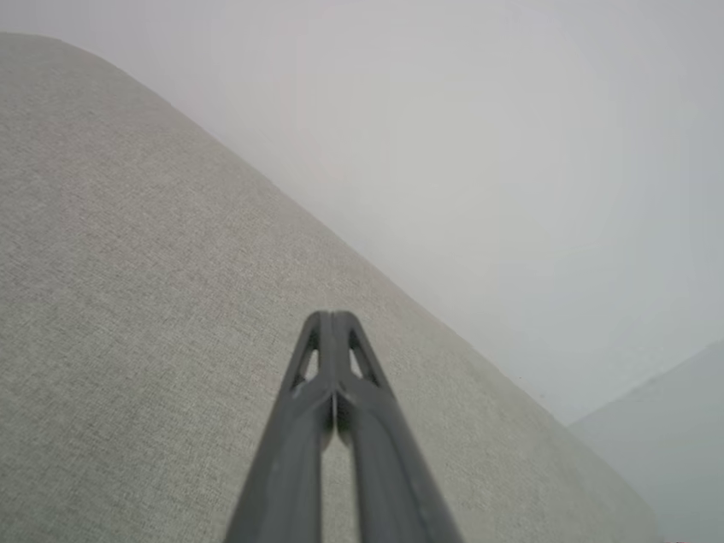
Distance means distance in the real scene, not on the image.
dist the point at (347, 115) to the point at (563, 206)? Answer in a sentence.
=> As the crow flies, the point at (347, 115) to the point at (563, 206) is 34.6 cm.
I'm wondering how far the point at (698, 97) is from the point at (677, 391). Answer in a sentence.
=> In the real scene, the point at (677, 391) and the point at (698, 97) are separated by 57.7 cm, point to point.
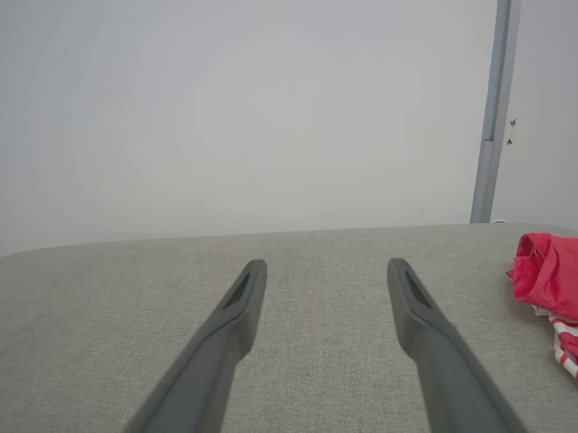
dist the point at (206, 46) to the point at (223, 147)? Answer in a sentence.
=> As the crow flies, the point at (206, 46) to the point at (223, 147) is 18.2 cm.
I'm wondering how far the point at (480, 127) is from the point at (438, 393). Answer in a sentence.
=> In the real scene, the point at (438, 393) and the point at (480, 127) are separated by 60.9 cm, point to point.
